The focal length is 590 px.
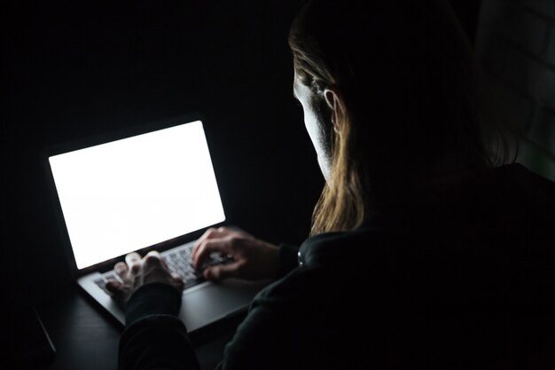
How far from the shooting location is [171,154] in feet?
4.12

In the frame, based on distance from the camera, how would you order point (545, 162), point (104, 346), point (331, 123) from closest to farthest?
point (331, 123) → point (104, 346) → point (545, 162)

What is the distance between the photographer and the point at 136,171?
47.9 inches

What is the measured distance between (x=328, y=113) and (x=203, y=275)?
0.48 metres

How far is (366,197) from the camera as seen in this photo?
748 millimetres

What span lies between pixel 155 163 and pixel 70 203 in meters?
0.19

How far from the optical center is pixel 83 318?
1109mm

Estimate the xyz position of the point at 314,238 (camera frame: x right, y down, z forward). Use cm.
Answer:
(4, 6, 70)

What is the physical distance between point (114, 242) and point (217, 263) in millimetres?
212

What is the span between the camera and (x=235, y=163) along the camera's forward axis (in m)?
1.39

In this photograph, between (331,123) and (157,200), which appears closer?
(331,123)

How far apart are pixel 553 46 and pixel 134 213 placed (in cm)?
101

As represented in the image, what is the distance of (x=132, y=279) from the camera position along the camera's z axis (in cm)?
109

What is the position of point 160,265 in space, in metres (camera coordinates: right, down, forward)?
(-0.22, 0.15, 1.08)

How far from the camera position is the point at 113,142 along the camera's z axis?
1.19 meters

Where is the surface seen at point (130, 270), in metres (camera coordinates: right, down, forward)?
(-0.28, 0.16, 1.10)

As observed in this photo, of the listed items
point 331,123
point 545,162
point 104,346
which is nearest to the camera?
point 331,123

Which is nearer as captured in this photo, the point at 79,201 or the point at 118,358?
the point at 118,358

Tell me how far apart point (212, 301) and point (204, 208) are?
0.27m

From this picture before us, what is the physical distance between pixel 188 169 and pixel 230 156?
0.13m

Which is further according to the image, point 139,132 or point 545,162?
point 545,162

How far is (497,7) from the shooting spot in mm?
1494

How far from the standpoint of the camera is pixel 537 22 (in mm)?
1383
